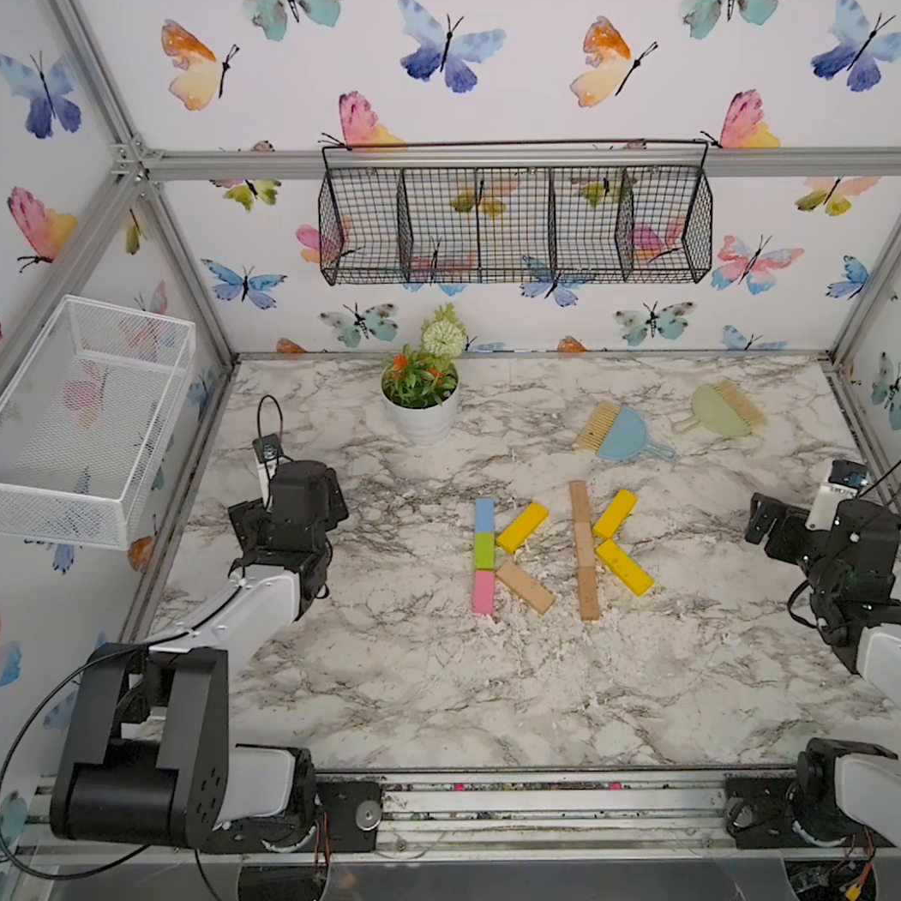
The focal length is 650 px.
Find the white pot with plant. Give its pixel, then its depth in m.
(420, 383), 0.975 m
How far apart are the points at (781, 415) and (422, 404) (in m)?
0.641
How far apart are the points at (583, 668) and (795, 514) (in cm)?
34.1
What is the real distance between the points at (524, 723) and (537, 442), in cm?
45.0
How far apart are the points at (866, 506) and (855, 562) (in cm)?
7.1
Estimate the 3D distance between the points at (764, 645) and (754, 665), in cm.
3.4
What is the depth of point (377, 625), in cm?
90.3
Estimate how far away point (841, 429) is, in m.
1.135
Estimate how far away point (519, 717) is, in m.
0.829
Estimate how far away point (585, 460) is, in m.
1.081
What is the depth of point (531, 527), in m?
0.990
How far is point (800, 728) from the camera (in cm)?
82.2
